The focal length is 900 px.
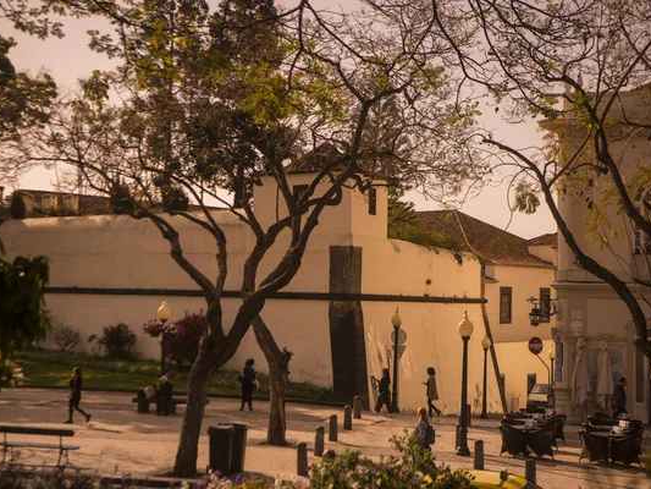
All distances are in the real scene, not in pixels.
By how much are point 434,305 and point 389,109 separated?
20.3 m

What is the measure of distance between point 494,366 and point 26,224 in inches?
822

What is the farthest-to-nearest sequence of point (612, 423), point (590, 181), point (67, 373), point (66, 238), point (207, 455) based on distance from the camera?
1. point (66, 238)
2. point (67, 373)
3. point (612, 423)
4. point (207, 455)
5. point (590, 181)

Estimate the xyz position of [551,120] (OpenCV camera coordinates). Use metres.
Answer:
(3.09, -1.70, 12.31)

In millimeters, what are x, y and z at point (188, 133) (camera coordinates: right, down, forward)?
(-2788, -2253, 18369)

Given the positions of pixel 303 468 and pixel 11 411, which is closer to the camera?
pixel 303 468

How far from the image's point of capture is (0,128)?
57.4ft

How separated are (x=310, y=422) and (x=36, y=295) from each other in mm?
18745

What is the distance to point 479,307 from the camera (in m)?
40.7

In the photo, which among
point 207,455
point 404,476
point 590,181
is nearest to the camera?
point 404,476

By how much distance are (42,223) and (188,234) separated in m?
7.43

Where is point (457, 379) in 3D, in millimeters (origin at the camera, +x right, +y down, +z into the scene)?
(5409, 5534, 36919)

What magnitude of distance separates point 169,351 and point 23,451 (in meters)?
14.8

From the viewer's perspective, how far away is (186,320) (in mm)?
31595

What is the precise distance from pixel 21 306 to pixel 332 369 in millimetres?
25015

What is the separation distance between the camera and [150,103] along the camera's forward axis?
18.2 metres

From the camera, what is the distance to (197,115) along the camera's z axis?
17962 millimetres

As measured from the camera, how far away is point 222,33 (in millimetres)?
11786

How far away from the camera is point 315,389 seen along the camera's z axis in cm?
2985

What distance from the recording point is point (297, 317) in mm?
31394

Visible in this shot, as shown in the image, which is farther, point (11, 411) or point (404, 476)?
point (11, 411)

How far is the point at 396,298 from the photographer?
108 feet
